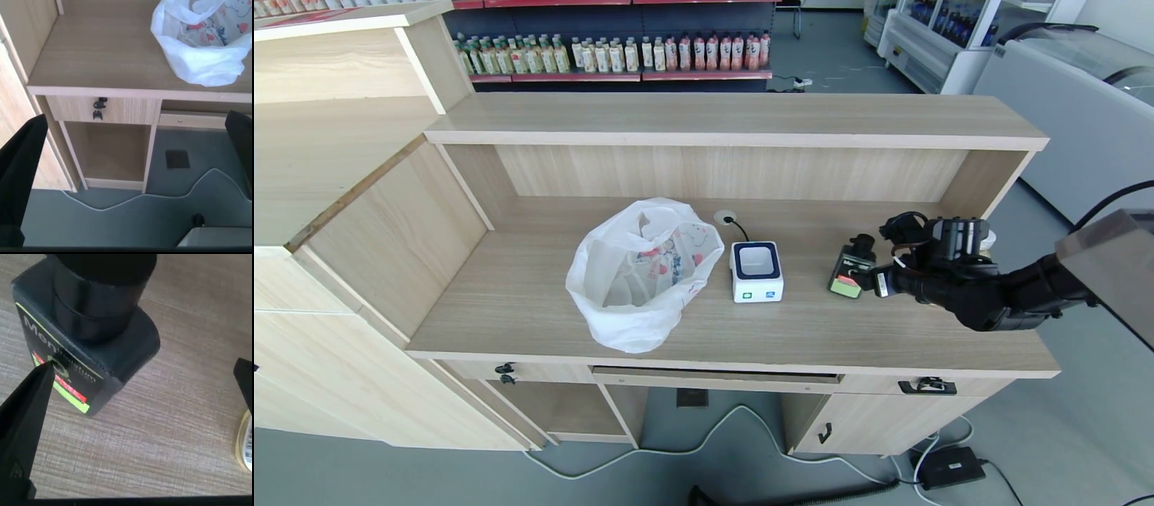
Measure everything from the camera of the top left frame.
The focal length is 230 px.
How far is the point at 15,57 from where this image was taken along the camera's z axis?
1.599 feet

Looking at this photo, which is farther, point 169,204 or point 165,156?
point 165,156

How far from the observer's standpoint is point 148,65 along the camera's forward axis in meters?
0.575

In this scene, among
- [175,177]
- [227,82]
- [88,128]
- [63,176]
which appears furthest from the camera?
[175,177]

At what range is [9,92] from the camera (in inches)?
21.58

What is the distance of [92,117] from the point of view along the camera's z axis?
616mm

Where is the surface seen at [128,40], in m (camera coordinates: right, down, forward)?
(0.007, -0.231, 0.638)

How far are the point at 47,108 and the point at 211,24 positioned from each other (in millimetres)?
508

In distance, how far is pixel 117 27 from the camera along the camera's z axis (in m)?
0.679

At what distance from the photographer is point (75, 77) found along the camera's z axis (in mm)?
545

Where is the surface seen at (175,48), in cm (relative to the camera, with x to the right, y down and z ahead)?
(10.5, -16.5, 50.5)

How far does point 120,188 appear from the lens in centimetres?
106.7

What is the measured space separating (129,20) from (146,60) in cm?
19.9

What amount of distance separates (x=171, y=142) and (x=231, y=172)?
1.058 feet

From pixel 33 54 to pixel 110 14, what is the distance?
29.7cm

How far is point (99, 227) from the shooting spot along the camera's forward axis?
98.7 cm

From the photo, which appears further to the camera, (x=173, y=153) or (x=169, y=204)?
(x=173, y=153)

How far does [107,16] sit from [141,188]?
720mm

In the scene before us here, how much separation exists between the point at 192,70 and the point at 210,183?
774 mm

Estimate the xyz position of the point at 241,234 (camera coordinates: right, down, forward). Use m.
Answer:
(0.381, 0.359, 0.786)

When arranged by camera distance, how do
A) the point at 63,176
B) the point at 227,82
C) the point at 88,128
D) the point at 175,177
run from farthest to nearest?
the point at 175,177, the point at 88,128, the point at 63,176, the point at 227,82

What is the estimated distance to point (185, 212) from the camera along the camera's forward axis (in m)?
1.036

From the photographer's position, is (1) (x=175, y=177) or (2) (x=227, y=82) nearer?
(2) (x=227, y=82)
